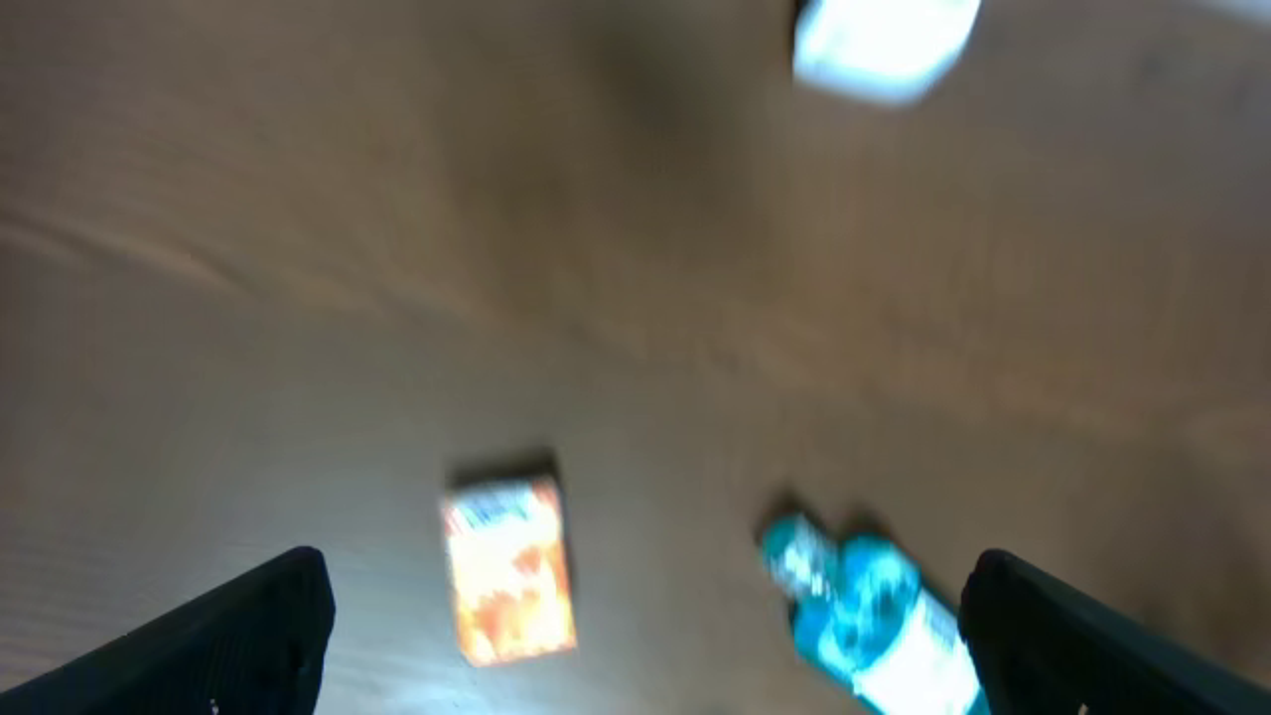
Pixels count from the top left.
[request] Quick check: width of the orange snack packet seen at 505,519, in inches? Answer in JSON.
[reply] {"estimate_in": 2.0}
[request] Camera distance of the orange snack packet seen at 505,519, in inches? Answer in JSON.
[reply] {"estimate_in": 11.5}
